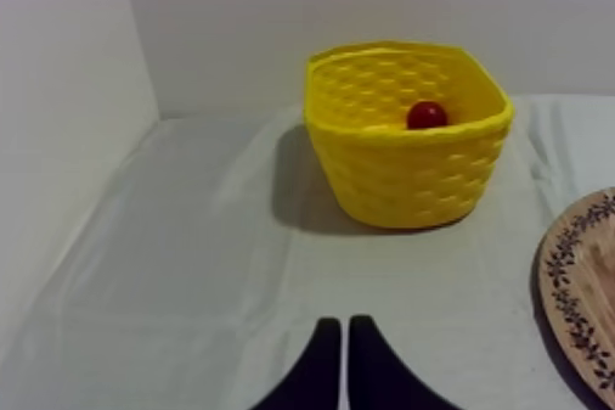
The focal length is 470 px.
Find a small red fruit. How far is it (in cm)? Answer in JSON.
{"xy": [428, 113], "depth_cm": 54.1}
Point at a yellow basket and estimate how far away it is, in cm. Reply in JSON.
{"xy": [407, 175], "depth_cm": 39.2}
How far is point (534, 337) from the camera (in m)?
0.331
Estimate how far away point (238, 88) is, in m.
0.685
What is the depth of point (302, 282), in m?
0.410
